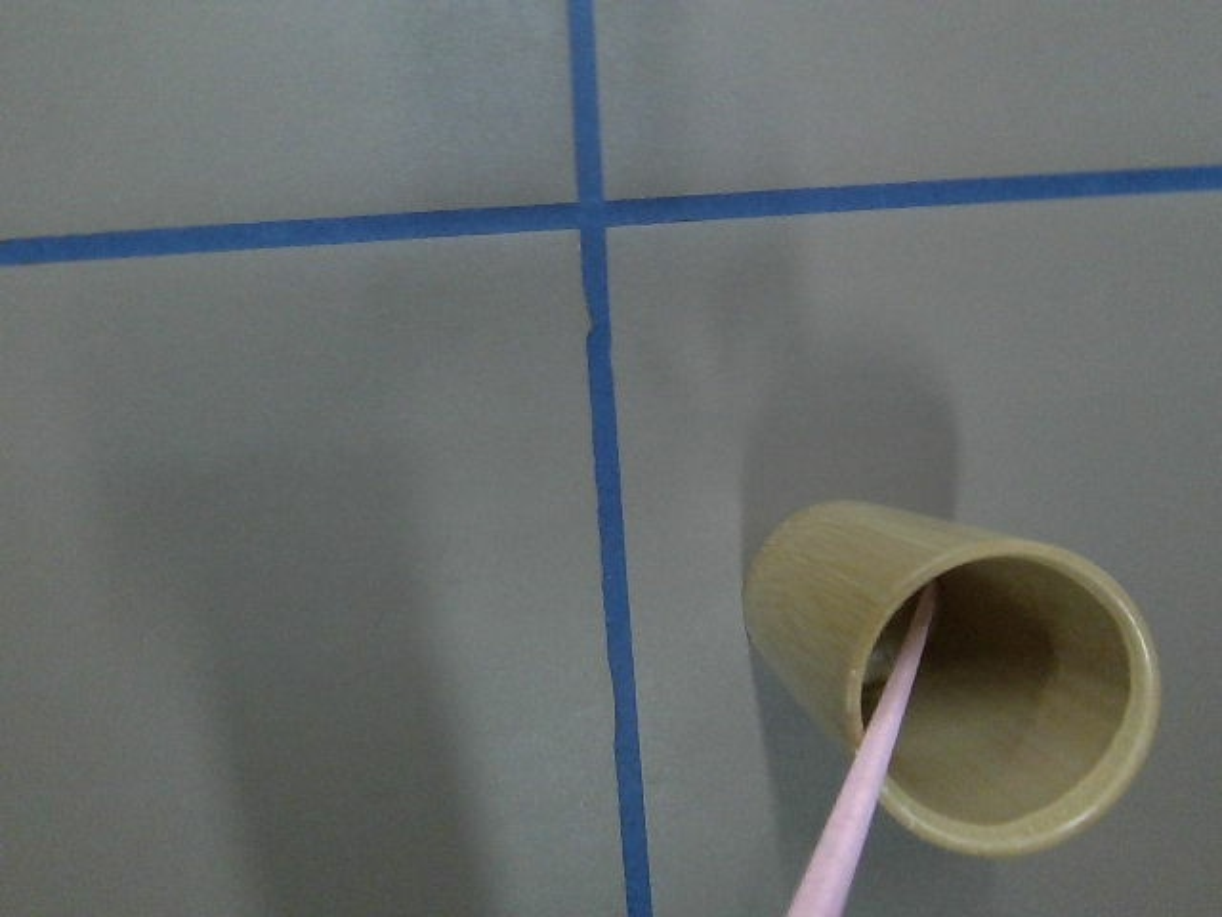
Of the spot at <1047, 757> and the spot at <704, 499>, the spot at <1047, 757> is higher.
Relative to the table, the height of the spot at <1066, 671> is 9.3 cm.
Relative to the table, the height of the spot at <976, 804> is 11.3 cm.
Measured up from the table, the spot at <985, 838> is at 12.9 cm.
